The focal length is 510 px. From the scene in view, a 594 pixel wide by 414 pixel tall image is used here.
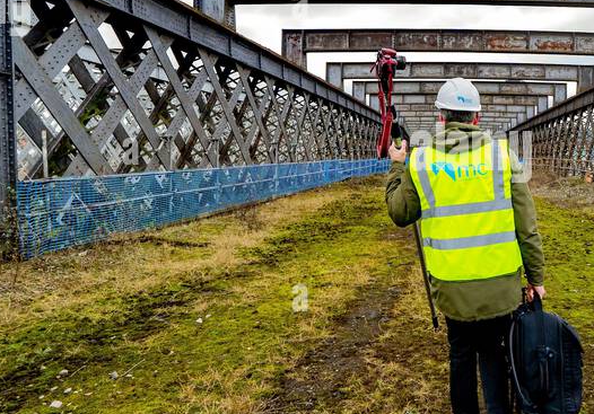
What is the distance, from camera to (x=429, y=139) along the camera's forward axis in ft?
8.85

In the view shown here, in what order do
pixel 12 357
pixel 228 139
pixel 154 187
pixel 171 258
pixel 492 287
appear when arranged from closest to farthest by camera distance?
1. pixel 492 287
2. pixel 12 357
3. pixel 171 258
4. pixel 154 187
5. pixel 228 139

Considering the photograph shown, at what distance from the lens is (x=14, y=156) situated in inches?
332

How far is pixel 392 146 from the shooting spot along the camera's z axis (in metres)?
2.86

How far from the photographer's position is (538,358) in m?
2.29

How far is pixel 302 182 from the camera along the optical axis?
20.0m

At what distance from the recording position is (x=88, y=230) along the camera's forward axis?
31.4 ft

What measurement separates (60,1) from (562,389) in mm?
9562

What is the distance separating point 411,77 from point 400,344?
2796 cm

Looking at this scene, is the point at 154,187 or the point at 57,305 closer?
the point at 57,305

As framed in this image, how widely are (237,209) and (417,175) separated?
1215cm

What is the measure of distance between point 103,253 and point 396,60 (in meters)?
6.00

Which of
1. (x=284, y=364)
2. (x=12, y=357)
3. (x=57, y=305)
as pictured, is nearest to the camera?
(x=284, y=364)

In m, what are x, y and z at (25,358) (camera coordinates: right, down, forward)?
(-1.92, 1.19, 4.95)

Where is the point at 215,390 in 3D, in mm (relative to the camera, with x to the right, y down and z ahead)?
(-462, 1276, 3917)

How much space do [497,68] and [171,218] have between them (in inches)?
825

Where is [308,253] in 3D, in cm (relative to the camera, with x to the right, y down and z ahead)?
(35, 76, 871)

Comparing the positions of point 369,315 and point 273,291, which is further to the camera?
point 273,291

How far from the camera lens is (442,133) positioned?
2611 mm

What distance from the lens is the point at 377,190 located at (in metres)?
21.1

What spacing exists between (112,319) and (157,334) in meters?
0.74

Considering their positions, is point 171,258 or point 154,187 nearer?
point 171,258

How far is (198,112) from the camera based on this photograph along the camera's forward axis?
13.2 meters
